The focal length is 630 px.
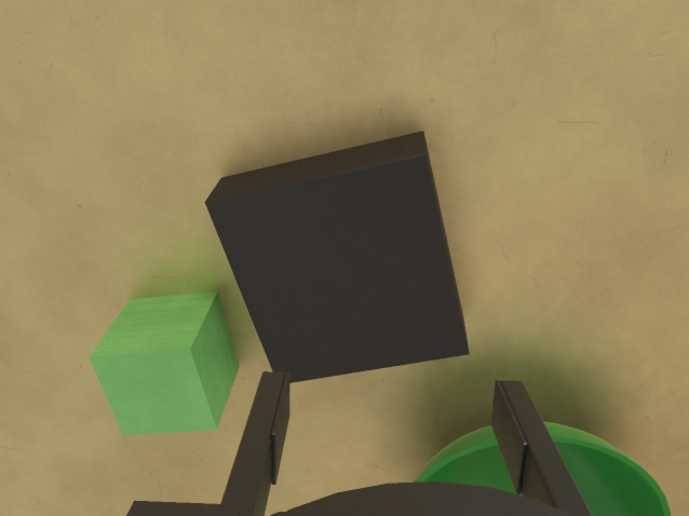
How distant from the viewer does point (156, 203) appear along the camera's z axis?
0.29m

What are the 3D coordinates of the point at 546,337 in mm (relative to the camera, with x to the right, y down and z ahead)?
(101, 39, 314)

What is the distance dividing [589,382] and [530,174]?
0.400ft

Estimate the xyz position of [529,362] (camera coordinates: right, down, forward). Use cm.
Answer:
(9.5, 5.3, 32.2)

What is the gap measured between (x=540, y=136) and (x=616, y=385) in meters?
0.14

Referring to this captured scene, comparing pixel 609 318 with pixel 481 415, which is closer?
pixel 609 318

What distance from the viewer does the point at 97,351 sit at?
28.4 centimetres

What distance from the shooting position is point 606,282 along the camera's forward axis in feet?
0.97

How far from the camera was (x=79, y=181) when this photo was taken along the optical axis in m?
0.29

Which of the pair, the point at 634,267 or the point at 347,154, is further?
the point at 634,267

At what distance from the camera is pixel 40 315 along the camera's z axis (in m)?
0.33

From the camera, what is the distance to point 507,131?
0.27 m

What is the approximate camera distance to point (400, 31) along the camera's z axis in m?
0.25

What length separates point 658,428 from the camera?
0.34 metres

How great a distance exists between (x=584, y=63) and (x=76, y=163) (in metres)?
0.22

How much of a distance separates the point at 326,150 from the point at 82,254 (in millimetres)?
135

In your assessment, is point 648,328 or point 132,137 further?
point 648,328
